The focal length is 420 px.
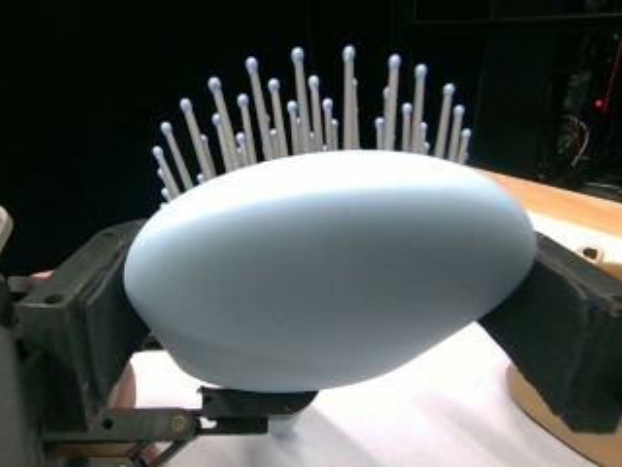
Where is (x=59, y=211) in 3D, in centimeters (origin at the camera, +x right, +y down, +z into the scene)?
(-60.8, -5.4, 97.3)

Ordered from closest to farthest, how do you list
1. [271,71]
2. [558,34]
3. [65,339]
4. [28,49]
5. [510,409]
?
[65,339] < [510,409] < [28,49] < [558,34] < [271,71]

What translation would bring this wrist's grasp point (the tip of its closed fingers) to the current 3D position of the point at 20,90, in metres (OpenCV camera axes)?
(-0.609, -0.306, 0.723)

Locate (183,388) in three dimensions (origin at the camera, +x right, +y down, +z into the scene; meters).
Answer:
(-0.088, 0.106, 0.284)

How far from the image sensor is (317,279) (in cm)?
6.5

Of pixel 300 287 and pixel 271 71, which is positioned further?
pixel 271 71

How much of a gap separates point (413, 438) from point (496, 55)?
132.5cm

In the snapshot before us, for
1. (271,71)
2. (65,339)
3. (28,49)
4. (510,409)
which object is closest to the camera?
(65,339)

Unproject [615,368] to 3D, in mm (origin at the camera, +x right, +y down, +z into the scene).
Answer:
(47, 21, 70)

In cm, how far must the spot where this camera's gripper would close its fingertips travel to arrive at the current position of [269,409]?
6.1

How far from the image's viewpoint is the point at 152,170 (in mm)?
1095

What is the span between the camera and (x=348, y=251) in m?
0.06

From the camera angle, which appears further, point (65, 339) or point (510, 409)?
point (510, 409)

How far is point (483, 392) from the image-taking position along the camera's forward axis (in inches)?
10.26

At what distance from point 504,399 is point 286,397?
17.2 centimetres

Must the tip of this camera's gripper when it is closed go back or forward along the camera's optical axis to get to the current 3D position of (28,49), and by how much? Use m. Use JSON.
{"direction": "forward", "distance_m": 0.707}

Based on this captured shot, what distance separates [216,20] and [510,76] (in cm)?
89.9

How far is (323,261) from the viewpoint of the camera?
6.3 centimetres

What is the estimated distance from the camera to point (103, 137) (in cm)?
97.9

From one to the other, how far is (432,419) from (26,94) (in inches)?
38.74

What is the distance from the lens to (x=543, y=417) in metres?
0.23

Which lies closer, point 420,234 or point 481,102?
point 420,234

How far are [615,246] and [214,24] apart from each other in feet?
3.34

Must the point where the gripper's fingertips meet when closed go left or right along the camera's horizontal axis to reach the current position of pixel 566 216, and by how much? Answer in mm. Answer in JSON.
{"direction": "right", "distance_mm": 253}

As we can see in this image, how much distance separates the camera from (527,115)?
56.37 inches

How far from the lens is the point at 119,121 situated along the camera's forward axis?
990 millimetres

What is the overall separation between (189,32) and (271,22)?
25.9 cm
